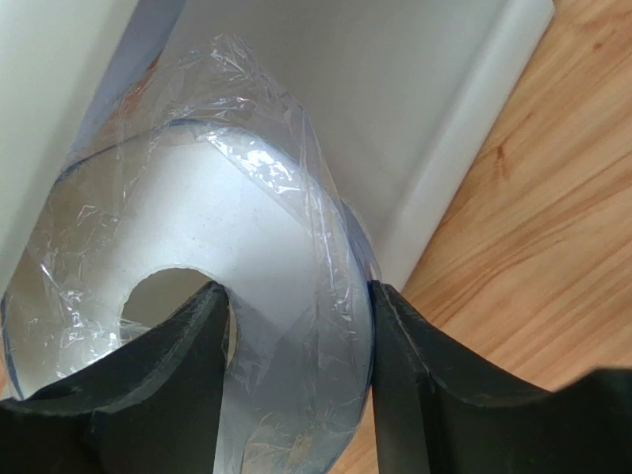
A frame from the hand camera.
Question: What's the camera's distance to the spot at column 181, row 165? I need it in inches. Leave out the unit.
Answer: 5.3

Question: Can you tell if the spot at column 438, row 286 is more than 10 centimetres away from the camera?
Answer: Yep.

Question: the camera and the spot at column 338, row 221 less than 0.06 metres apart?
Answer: Nope.

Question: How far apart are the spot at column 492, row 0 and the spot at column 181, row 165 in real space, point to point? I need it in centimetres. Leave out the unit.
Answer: 20.0

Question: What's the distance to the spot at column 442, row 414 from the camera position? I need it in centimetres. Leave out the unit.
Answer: 6.7

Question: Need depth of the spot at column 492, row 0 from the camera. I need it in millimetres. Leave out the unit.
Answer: 258

